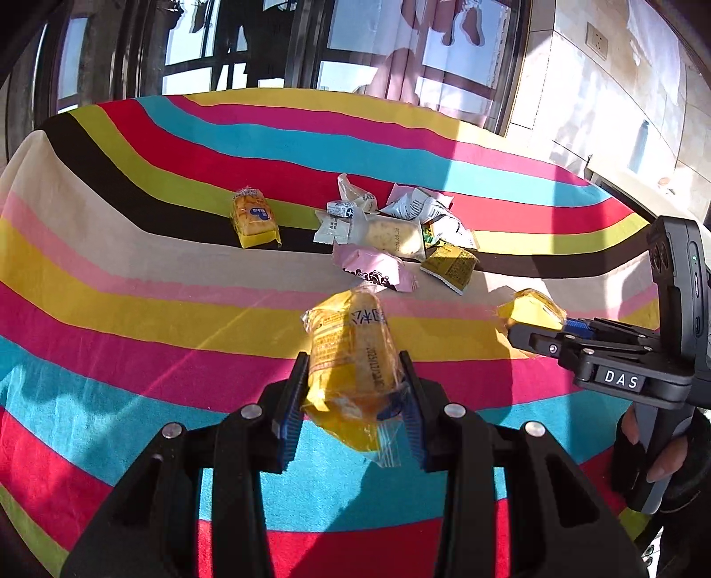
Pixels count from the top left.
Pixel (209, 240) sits 25.0 cm from the camera.
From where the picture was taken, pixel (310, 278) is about 23.6 cm away.
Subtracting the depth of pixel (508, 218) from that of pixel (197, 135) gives -7.7 cm.
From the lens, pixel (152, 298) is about 18.2 cm away.
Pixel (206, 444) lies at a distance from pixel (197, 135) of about 39.2 cm.
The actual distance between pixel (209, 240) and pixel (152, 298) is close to 9.1 cm.
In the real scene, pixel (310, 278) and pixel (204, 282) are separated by 9.4 cm, point to point.
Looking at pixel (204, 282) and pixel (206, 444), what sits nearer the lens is pixel (206, 444).
